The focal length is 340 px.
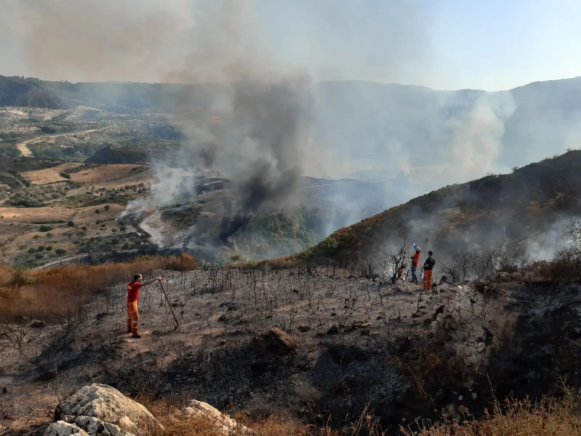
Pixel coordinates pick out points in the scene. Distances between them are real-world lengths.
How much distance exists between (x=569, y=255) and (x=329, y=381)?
6.34 m

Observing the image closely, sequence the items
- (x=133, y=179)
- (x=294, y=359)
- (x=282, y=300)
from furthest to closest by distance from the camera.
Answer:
(x=133, y=179), (x=282, y=300), (x=294, y=359)

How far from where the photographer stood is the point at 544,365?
6141 millimetres

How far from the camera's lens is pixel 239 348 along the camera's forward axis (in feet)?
26.3

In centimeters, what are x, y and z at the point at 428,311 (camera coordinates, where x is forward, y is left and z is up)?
(875, -352, -239)

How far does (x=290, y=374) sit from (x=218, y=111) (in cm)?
6628

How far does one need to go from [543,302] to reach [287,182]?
152 feet

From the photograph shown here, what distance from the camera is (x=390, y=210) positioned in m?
27.0

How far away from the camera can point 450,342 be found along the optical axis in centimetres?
705

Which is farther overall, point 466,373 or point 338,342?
point 338,342

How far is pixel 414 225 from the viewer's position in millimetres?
23500

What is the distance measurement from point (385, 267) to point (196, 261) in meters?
10.8

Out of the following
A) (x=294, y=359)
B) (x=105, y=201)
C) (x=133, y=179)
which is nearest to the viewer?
(x=294, y=359)

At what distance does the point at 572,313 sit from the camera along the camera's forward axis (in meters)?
6.70

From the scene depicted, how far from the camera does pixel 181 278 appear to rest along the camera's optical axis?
1513 centimetres

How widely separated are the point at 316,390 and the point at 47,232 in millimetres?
41947

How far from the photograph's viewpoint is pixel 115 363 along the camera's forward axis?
7.84 metres

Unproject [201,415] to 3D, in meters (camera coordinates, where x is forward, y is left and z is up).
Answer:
(5.19, 1.35, -2.99)

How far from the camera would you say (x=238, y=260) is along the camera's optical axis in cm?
2662

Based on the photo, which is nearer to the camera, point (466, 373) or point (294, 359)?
point (466, 373)

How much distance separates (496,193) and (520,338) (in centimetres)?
1966

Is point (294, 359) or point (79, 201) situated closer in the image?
point (294, 359)

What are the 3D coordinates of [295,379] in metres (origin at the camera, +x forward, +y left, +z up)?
(7.10, -0.11, -3.34)
